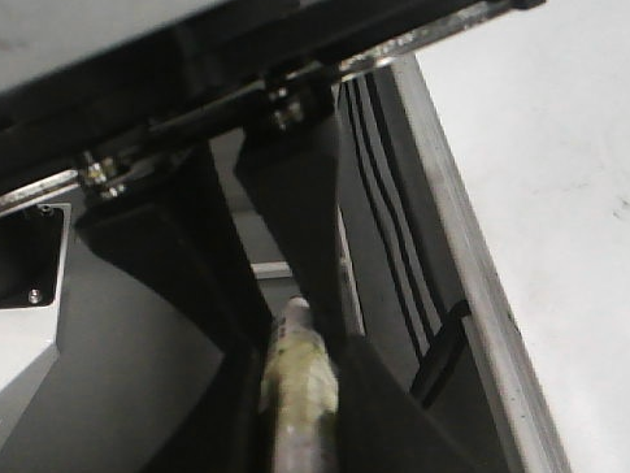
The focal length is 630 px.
**i need the depth for the point at (125, 311)**
Looks like 131.7 cm.

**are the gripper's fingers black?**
yes, they're black

**Which is the far one, the spot at (298, 399) or the point at (477, 355)?**
Farther: the point at (477, 355)

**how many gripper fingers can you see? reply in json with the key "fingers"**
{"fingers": 2}

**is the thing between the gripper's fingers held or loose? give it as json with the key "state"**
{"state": "held"}

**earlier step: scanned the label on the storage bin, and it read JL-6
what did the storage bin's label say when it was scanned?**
it said JL-6

**distance from camera to the point at (508, 438)?**
31.1 cm or so.

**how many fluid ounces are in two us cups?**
two us cups is 16 fluid ounces.

